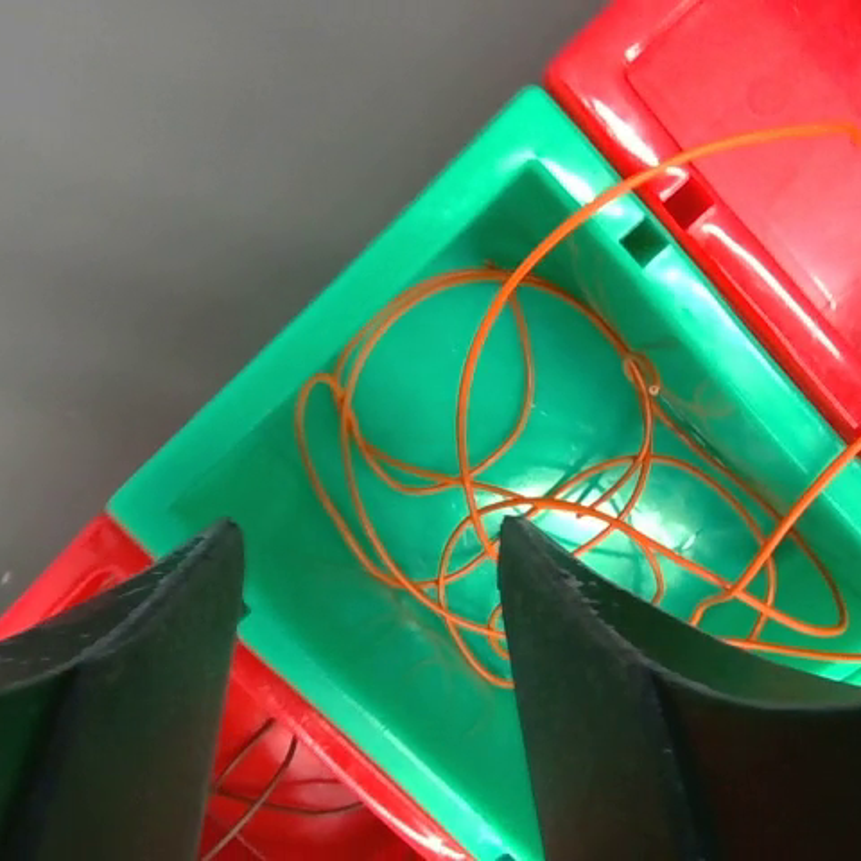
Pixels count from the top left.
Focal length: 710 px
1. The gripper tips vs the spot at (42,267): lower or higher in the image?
Lower.
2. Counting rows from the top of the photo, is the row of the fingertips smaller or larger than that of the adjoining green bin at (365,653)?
Smaller.
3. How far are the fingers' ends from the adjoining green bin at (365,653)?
About 3.9 cm.
